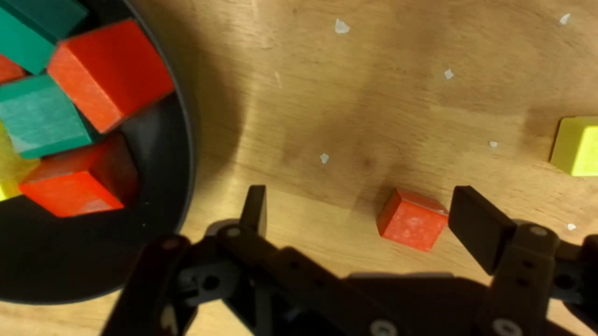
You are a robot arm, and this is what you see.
gripper aperture needed for the red cube at (414,221)?
1. 0.035 m 2. 0.016 m
1
Camera distance of the red cube at (414,221)?
1. 0.339 m 2. 0.198 m 3. 0.115 m 4. 0.067 m
2
